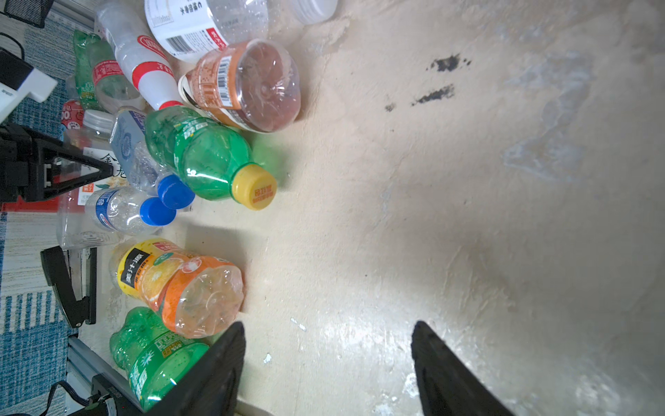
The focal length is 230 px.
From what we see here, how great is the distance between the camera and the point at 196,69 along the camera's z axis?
18.5 centimetres

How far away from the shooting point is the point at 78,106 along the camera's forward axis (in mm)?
423

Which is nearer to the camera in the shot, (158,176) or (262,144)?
(262,144)

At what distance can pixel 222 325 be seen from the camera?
207 millimetres

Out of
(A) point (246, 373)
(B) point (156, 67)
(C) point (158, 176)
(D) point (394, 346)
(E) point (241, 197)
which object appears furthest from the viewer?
(B) point (156, 67)

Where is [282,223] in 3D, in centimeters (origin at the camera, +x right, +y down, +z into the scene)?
(-4.0, 1.4, 20.6)

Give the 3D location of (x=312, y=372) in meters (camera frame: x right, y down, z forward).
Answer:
(-0.012, 0.120, 0.181)

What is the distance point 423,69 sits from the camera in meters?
0.148

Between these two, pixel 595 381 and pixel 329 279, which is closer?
pixel 595 381

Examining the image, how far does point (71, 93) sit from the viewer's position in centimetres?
42.8

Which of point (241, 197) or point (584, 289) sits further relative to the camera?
point (241, 197)

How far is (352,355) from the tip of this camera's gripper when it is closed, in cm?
8.5

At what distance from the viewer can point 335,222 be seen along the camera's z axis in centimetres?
17.7

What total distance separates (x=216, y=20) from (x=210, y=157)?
0.099 m

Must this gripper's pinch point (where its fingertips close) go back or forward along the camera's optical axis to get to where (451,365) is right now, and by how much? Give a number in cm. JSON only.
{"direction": "back", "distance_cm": 2.4}

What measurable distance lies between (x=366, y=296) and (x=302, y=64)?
0.602 feet

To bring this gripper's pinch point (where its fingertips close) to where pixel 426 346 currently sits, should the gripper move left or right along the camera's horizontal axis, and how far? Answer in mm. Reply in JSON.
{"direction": "right", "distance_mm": 34}

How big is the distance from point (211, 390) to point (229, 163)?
0.149 meters

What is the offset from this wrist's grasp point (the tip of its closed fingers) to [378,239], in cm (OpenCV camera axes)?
(3.3, -3.0, 6.4)

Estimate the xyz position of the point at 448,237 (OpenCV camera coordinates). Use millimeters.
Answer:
(70, 17, 136)

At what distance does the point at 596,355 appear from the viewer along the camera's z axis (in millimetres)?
105

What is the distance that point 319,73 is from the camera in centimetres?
19.2

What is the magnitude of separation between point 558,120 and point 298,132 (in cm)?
16.4

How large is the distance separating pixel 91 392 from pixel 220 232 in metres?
0.454

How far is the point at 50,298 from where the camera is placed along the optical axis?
52.9 centimetres

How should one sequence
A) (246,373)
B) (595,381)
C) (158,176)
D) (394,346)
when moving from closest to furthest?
(595,381) → (394,346) → (246,373) → (158,176)
